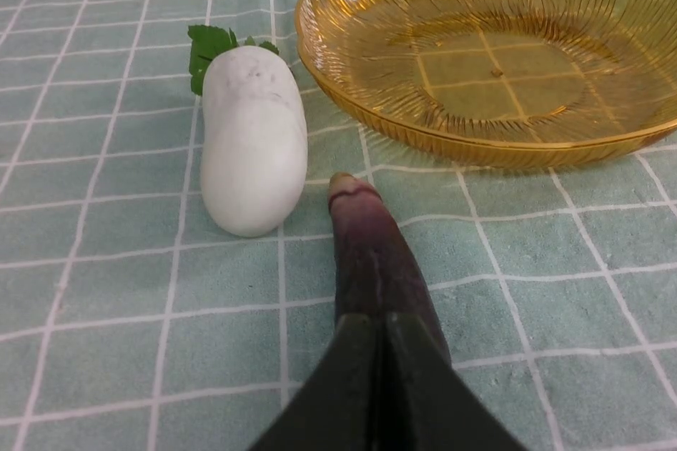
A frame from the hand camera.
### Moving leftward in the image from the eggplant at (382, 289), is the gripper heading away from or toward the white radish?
Toward.

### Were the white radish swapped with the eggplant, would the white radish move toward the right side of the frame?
Yes.

